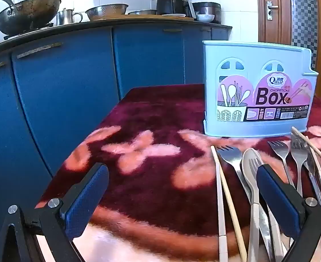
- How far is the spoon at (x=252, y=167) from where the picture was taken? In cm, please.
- Looks like 16.0 centimeters.
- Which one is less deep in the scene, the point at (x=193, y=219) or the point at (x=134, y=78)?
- The point at (x=193, y=219), by the look of it.
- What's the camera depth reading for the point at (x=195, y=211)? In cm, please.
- Somewhere near 14.1 centimeters.
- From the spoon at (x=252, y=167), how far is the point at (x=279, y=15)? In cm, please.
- It comes to 152.8 centimeters.
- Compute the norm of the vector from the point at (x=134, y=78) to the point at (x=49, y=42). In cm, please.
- About 39.2 centimeters.
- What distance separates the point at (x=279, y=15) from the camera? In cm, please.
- The depth is 95.5 centimeters.
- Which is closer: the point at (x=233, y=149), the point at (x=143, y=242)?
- Looks like the point at (x=143, y=242).
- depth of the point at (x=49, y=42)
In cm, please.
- Close to 39.8 centimeters.
